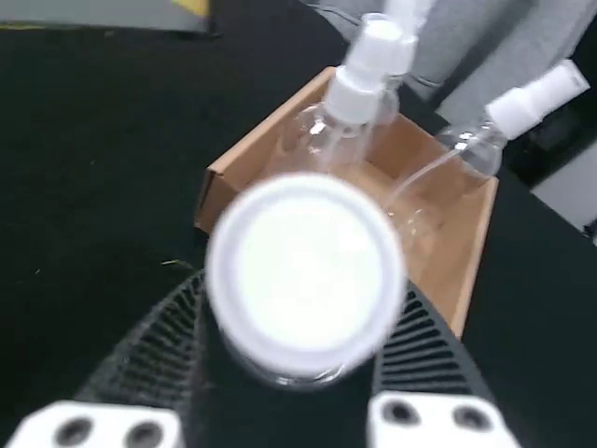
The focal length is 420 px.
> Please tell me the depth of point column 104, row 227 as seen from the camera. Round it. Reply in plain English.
Measured from the camera, point column 104, row 227 is 0.24 m away.
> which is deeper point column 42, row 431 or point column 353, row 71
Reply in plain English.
Given point column 42, row 431 and point column 353, row 71, the farther one from the lens is point column 353, row 71.
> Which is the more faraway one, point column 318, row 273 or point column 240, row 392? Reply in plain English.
Comparing how far point column 318, row 273 and point column 240, row 392 are from the camera, the farther is point column 240, row 392.
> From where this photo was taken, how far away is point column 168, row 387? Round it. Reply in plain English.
The distance between the lens and point column 168, row 387 is 0.09 m.
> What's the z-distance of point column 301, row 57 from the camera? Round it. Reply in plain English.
The picture puts point column 301, row 57 at a depth of 0.45 m.
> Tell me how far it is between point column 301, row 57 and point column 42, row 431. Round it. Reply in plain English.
The distance separating point column 301, row 57 and point column 42, row 431 is roughly 0.43 m.
